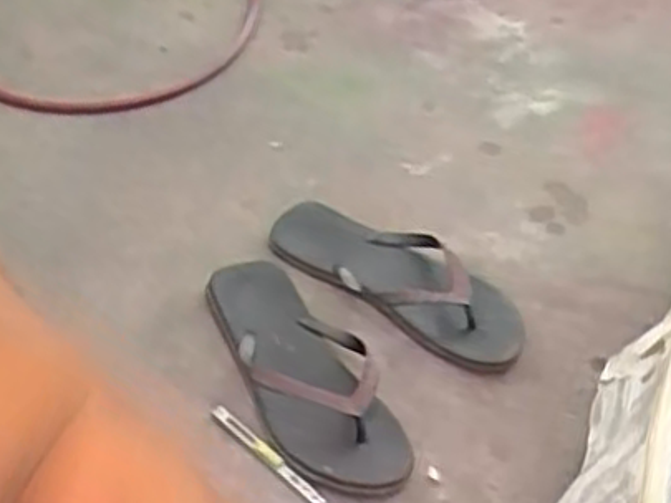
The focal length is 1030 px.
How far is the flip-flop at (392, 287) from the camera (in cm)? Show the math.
Endpoints: (284, 212), (521, 355)
True size ≈ 26.6 cm
Size in pixels = √((521 - 284)² + (355 - 212)²) = 277 px
Depth = focal length × true size / size in pixels = 1030 × 26.6 / 277 = 98.9 cm
